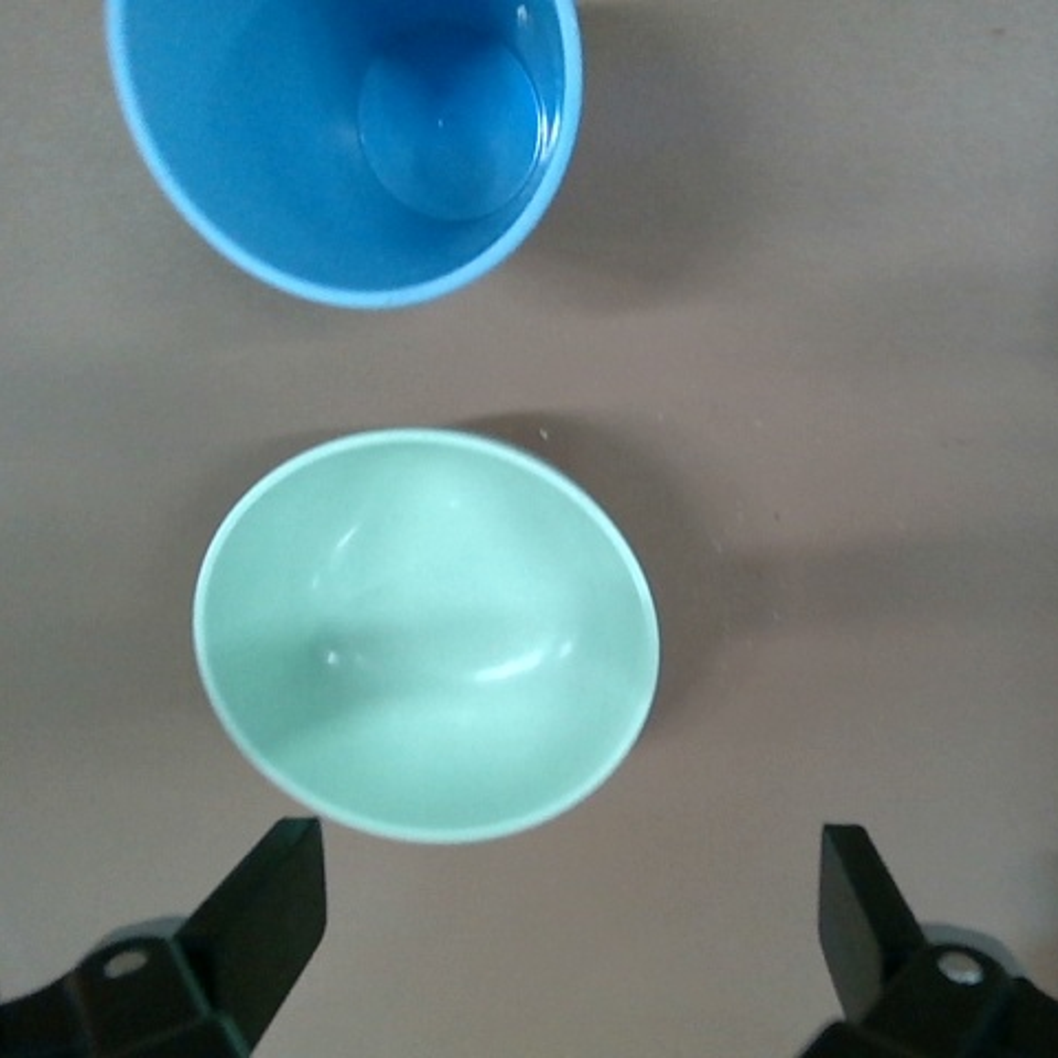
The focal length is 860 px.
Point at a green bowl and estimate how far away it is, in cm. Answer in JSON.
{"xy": [426, 638], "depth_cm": 30.2}
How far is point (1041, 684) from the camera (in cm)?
32.3
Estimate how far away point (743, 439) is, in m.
0.286
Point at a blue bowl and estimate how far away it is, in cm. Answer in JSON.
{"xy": [362, 153], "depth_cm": 24.9}
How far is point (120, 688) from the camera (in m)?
0.313
